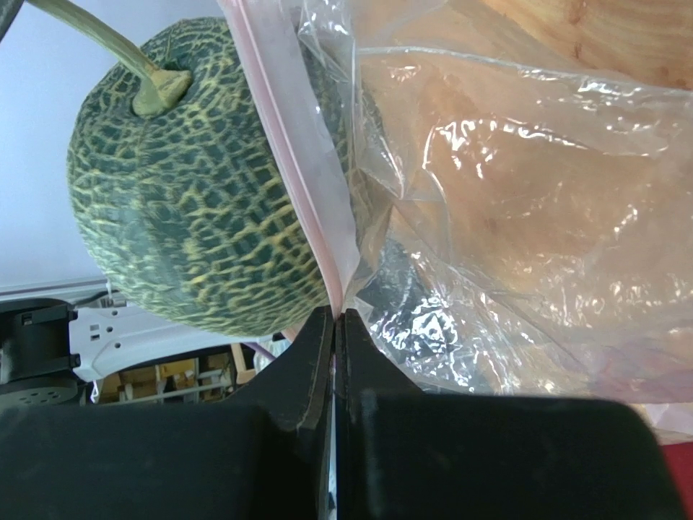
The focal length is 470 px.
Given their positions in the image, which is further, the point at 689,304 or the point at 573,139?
the point at 573,139

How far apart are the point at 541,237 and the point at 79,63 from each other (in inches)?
22.45

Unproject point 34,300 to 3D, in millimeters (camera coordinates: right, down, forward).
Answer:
(-311, 41, 451)

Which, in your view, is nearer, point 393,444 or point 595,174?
point 393,444

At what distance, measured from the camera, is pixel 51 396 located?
0.434 metres

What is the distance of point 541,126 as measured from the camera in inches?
11.33

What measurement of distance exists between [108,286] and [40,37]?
403 mm

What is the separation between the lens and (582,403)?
0.111 feet

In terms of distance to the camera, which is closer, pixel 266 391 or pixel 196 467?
pixel 196 467

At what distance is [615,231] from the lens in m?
0.276

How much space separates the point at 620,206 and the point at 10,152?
0.707 meters

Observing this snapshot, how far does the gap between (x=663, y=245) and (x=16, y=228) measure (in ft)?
2.649

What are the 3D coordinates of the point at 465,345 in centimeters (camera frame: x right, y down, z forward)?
(7.2, 5.2, 28.3)

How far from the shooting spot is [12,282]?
760mm

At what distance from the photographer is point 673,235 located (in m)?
0.256

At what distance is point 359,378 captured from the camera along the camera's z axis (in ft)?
0.283

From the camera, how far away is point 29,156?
620mm
